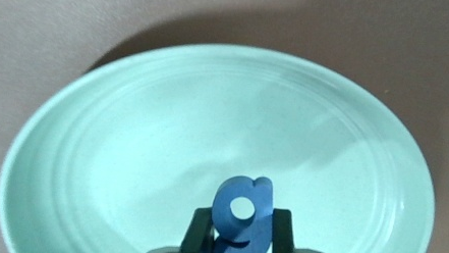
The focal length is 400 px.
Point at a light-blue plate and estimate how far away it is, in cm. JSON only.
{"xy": [108, 171], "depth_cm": 19.1}
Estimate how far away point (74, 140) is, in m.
0.176
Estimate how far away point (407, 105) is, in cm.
18.6
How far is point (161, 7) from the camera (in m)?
0.161
